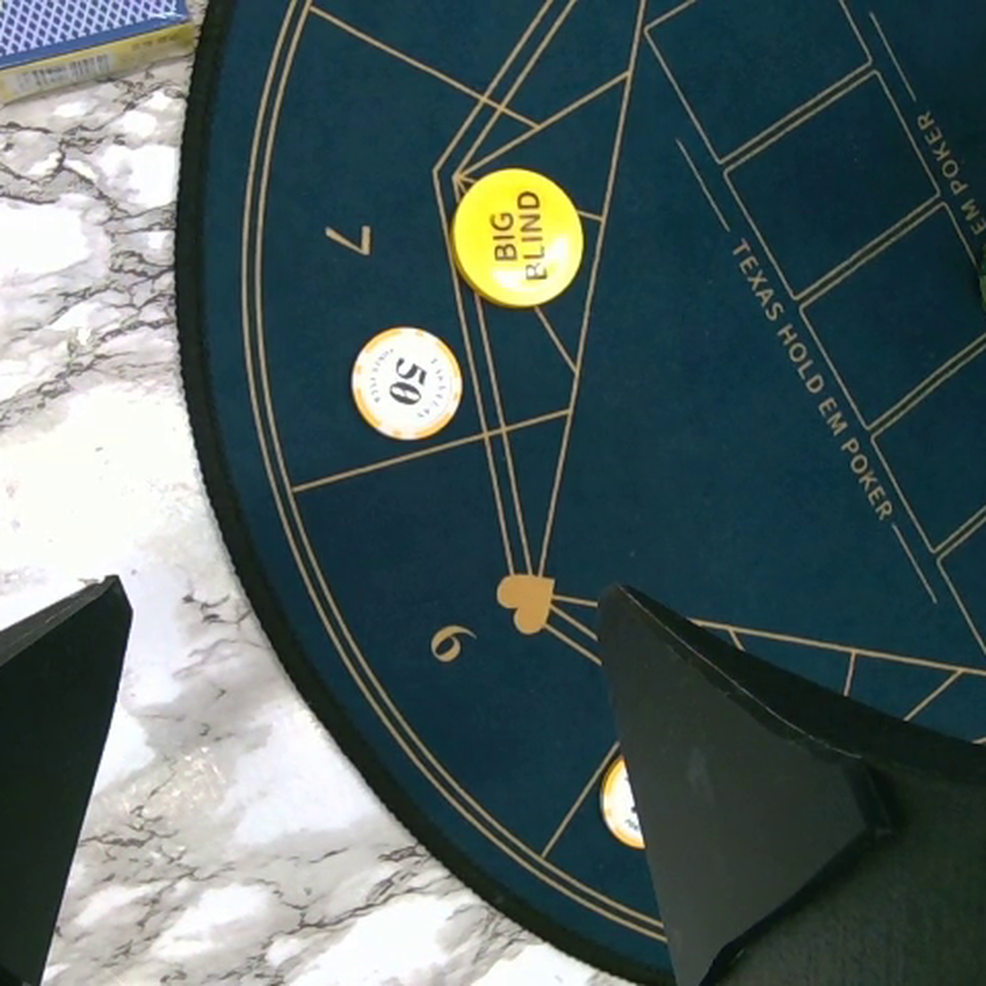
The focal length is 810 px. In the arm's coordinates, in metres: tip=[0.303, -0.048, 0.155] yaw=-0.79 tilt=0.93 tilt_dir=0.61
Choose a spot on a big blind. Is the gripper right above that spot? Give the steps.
Big blind: pixel (522, 239)
Where the gripper would land: (293, 571)
Offset right in the picture ≈ 0.082 m
Offset up in the picture ≈ 0.121 m
Picture right, in the arm's axes = (cos(yaw), sin(yaw)) = (cos(-0.79), sin(-0.79)) = (0.704, -0.710)
Picture up, in the arm's axes = (-sin(yaw), cos(yaw)) = (0.710, 0.704)
Move = offset right × picture right + offset up × picture up = 0.082 × (0.704, -0.710) + 0.121 × (0.710, 0.704) = (0.144, 0.027) m
Goal = tip + move = (0.303, -0.048) + (0.144, 0.027) = (0.447, -0.021) m
Length of the move = √(0.144² + 0.027²) = 0.147 m
Lined up (within 0.02 m)? 0.147 ≥ 0.02, so no
